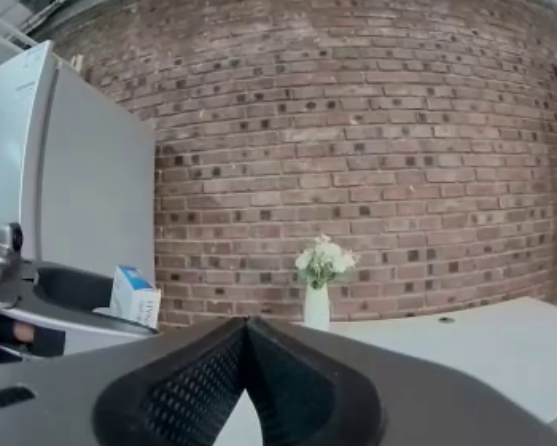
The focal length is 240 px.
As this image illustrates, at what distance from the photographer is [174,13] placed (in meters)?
0.910

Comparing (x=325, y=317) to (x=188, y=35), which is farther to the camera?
(x=188, y=35)

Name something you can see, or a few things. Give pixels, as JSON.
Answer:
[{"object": "bandage box", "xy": [134, 297]}]

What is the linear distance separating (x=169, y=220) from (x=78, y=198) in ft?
1.457

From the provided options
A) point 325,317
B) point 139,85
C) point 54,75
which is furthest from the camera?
point 139,85

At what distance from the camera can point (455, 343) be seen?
0.604 m

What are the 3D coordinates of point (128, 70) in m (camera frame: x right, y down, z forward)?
(-0.730, -0.753, 0.923)

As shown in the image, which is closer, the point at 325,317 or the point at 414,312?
the point at 325,317

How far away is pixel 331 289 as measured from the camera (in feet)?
2.826

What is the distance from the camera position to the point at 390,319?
84.2 cm

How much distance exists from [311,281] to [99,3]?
202.6cm

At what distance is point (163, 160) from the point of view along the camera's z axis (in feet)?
2.960

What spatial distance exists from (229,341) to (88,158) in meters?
0.634

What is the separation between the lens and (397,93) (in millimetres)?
845

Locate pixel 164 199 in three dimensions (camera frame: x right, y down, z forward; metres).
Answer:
(-0.456, -0.090, 0.899)

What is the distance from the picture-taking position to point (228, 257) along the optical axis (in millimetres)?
883

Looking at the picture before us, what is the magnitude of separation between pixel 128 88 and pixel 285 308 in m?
1.211

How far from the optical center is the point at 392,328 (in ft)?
2.516
